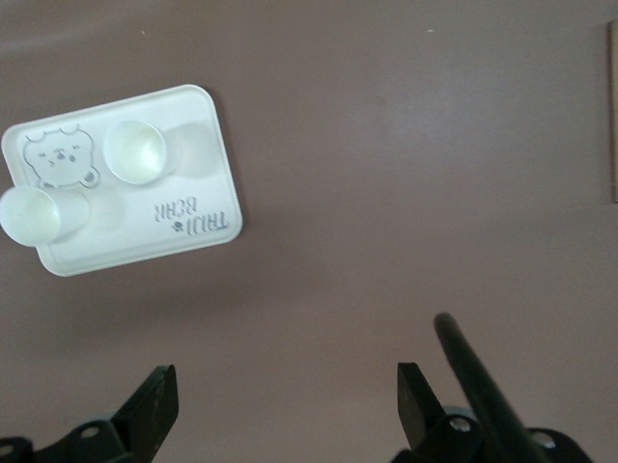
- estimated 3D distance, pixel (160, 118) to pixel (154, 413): 47.4 cm
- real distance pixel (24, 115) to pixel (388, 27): 52.0 cm
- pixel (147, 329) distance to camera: 57.4 cm
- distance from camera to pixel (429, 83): 49.9 cm
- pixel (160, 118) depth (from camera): 51.6 cm
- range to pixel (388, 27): 48.9 cm
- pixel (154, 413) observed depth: 12.7 cm
